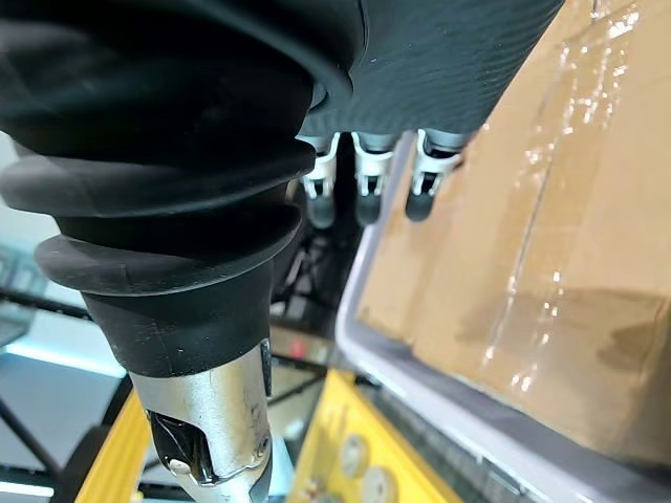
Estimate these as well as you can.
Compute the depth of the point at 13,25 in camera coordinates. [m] approx. 0.034 m
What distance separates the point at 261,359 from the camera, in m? approx. 0.075 m
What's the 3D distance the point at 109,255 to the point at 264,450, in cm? approx. 6.3 cm
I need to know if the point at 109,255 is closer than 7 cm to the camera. yes
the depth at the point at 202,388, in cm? approx. 6.5 cm
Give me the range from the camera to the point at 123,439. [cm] approx. 43.6 cm
